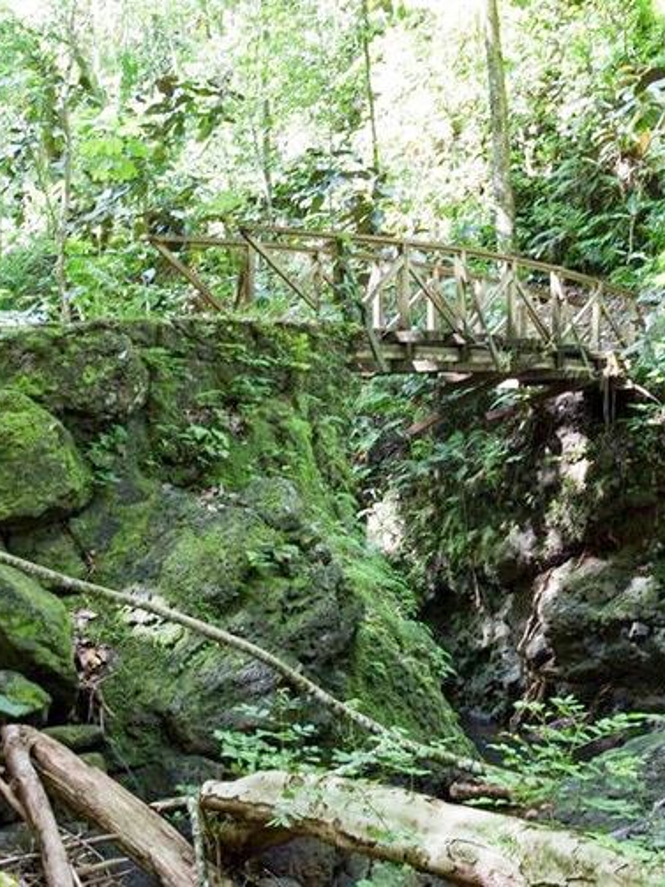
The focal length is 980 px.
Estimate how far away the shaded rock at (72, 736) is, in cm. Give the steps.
Endpoints: (41, 732), (104, 732)
Actual size: about 23.9 cm
Size in pixels = 104 - 41 = 63 px
Distance = focal length * actual size / size in pixels = 980 * 23.9 / 63 = 371.8 cm
